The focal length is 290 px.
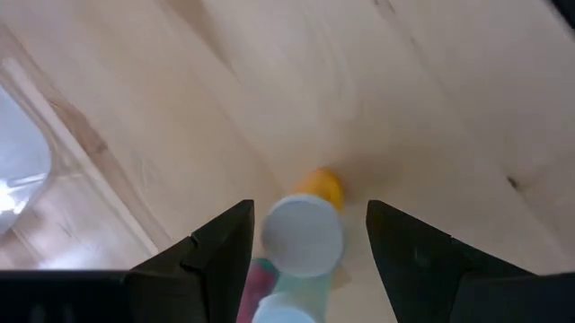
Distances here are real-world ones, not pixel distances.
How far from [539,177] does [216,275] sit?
0.14 meters

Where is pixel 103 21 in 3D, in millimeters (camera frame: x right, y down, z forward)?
(-107, -82, 166)

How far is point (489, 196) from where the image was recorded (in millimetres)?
136

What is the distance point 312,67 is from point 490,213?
4.35 inches

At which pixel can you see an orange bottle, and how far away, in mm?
(321, 187), 128 mm

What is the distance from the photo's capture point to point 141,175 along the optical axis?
0.17 metres

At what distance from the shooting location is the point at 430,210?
0.14 metres

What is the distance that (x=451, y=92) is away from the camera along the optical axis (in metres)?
0.13

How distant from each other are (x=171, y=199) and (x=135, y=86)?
6.9cm

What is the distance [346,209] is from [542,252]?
0.299 feet

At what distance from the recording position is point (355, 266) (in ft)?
0.51

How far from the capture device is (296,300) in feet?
0.33

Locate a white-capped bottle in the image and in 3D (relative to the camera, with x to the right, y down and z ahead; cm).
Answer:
(304,235), at (0.5, 2.3, 9.4)

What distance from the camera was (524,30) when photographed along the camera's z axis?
124 mm

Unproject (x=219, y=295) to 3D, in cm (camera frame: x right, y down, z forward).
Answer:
(-1.7, 3.1, 6.9)

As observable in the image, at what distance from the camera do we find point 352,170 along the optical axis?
0.15 meters

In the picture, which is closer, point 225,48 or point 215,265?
point 215,265

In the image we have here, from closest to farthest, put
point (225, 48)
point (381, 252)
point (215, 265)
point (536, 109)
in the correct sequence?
point (215, 265) < point (381, 252) < point (536, 109) < point (225, 48)

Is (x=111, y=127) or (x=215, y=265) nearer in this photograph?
(x=215, y=265)
